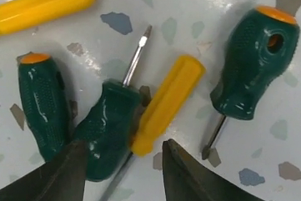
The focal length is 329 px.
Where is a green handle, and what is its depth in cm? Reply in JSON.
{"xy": [107, 130], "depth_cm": 18.8}
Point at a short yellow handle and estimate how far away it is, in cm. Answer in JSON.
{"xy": [167, 103], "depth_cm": 18.9}
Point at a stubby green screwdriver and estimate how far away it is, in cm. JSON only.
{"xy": [42, 109], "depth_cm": 18.8}
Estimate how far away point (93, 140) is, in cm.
19.0
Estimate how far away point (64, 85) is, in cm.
20.8
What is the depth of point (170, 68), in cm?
18.9
